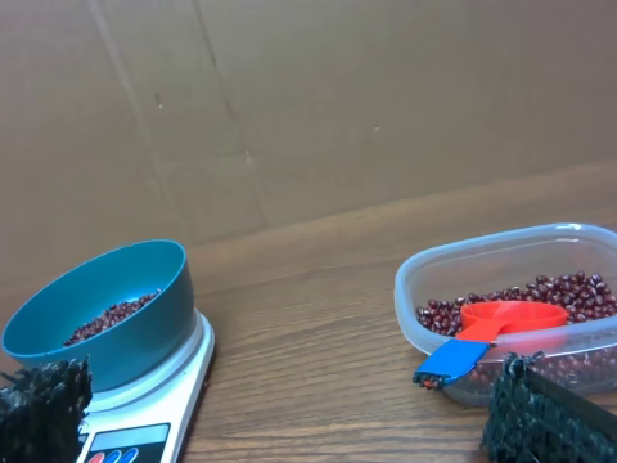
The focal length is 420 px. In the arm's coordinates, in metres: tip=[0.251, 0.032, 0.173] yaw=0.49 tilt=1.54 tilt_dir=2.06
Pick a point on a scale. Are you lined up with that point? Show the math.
Scale: pixel (140, 412)
Where the gripper would land if lowered straight down: below the image
Error right in the image ≈ -0.176 m
Error up in the image ≈ 0.167 m
Image right, in the arm's axes = (cos(yaw), sin(yaw)) = (cos(0.49), sin(0.49)) = (0.882, 0.471)
Image up, in the arm's axes = (-sin(yaw), cos(yaw)) = (-0.471, 0.882)
Move = error right × image right + error up × image up = -0.176 × (0.882, 0.471) + 0.167 × (-0.471, 0.882) = (-0.234, 0.064) m
Goal = tip + move = (0.251, 0.032) + (-0.234, 0.064) = (0.017, 0.096) m
Length of the move = √((-0.234)² + 0.064²) = 0.243 m
Lined up (within 0.02 m)? 0.243 ≥ 0.02, so no
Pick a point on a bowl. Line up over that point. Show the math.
Bowl: pixel (144, 268)
Where the gripper would land if lowered straight down: below the image
Error right in the image ≈ -0.198 m
Error up in the image ≈ 0.313 m
Image right, in the arm's axes = (cos(yaw), sin(yaw)) = (cos(0.49), sin(0.49)) = (0.882, 0.471)
Image up, in the arm's axes = (-sin(yaw), cos(yaw)) = (-0.471, 0.882)
Move = error right × image right + error up × image up = -0.198 × (0.882, 0.471) + 0.313 × (-0.471, 0.882) = (-0.322, 0.183) m
Goal = tip + move = (0.251, 0.032) + (-0.322, 0.183) = (-0.071, 0.215) m
Length of the move = √((-0.322)² + 0.183²) = 0.370 m
Lined up before the move (within 0.02 m)? 0.370 ≥ 0.02, so no
